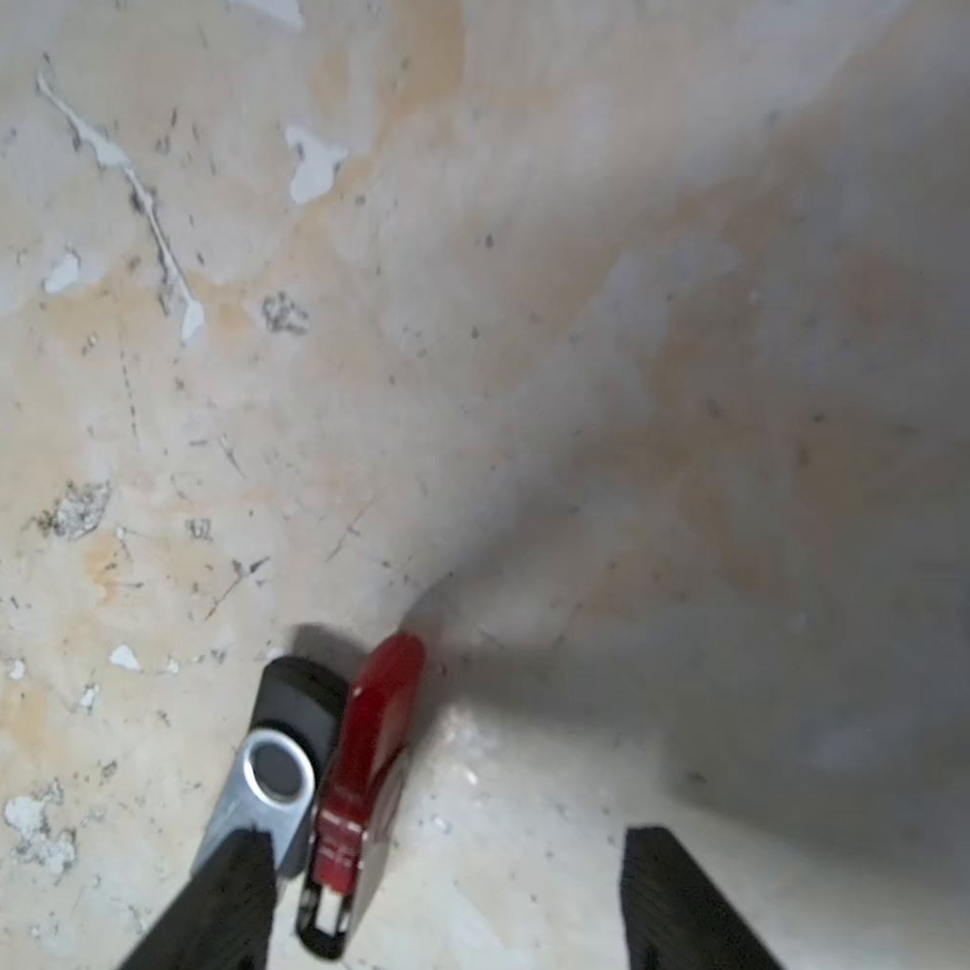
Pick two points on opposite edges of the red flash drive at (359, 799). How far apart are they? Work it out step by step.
True size ≈ 5.7 cm
Endpoints: (321, 956), (400, 632)
Size in the image = √((400 − 321)² + (956 − 632)²) = 333 px
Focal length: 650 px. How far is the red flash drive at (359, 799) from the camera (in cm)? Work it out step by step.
Depth = focal length × true size ÷ size in the image = 650 × 5.7 ÷ 333 = 11.1 cm
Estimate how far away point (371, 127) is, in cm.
10.4
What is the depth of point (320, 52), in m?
0.10
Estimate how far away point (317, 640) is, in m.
0.12
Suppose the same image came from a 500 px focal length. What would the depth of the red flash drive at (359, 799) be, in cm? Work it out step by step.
Depth = focal length × true size ÷ size in the image = 500 × 5.7 ÷ 333 = 8.6 cm
